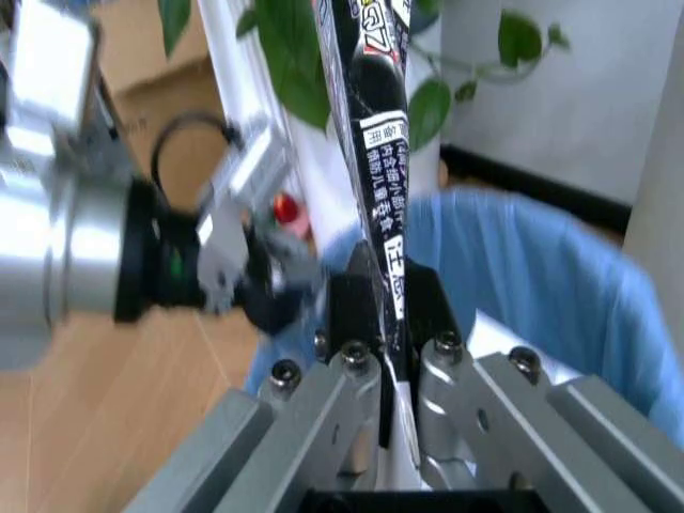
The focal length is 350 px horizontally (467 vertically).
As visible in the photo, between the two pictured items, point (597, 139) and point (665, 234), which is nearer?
point (665, 234)

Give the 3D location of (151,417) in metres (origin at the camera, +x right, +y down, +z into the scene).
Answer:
(-0.416, 0.260, 0.762)

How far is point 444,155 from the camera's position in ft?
3.719

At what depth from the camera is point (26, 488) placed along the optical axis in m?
0.717

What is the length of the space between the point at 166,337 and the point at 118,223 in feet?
2.678

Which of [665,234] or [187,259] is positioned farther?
[665,234]

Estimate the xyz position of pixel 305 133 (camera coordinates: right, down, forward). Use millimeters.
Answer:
(-70, -200, 721)

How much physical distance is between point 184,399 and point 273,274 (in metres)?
0.670

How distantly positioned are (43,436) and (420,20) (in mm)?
1039

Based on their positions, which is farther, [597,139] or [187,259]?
[597,139]

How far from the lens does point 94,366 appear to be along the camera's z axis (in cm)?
90.9

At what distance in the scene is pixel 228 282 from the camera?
22.1cm

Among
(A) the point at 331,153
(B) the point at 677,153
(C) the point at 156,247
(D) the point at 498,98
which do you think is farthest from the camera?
(D) the point at 498,98

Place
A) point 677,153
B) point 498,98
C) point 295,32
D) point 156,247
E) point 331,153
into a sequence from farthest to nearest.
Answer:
point 498,98 > point 331,153 > point 295,32 > point 677,153 > point 156,247

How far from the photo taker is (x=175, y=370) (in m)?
0.840

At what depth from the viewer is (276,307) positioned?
0.761ft

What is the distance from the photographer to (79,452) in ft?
2.436

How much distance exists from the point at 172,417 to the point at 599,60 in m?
1.069

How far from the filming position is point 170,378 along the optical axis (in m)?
0.825

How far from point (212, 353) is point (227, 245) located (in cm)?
70.8

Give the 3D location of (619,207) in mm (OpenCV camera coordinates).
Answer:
(634, -90, 769)

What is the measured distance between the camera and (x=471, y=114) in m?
1.005

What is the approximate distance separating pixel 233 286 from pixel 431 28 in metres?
0.505
